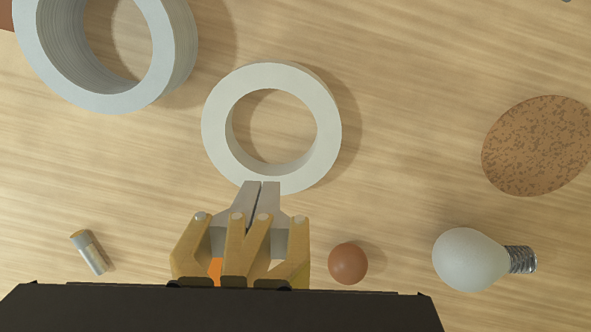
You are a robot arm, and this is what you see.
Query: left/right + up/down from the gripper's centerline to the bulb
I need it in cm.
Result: right 16.8 and down 10.8
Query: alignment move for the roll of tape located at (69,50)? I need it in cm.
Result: left 15.4 and up 6.0
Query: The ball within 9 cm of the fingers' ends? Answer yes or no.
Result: no
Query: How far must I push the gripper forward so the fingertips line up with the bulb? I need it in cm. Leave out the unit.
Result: 7.2
